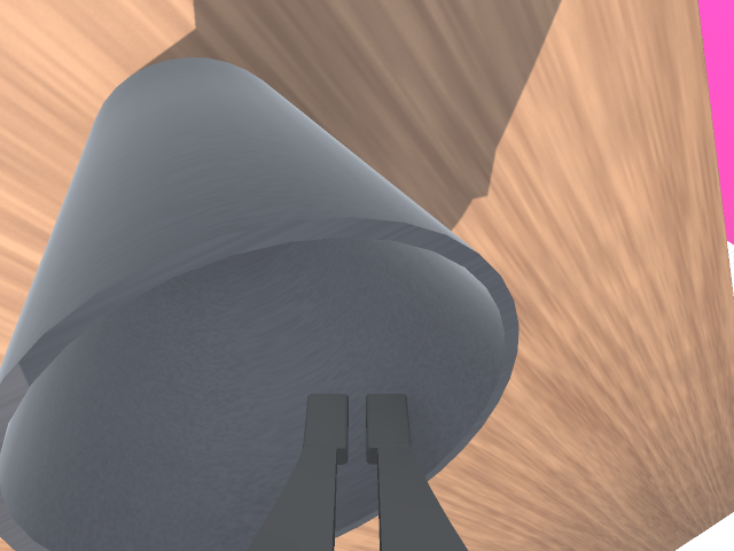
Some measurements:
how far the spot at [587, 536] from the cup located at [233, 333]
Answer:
~25.3 inches.
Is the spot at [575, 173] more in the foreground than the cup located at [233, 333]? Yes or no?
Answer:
No.
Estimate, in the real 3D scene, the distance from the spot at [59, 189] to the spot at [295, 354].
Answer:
~3.3 inches.
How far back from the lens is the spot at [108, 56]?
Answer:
~5.4 inches.
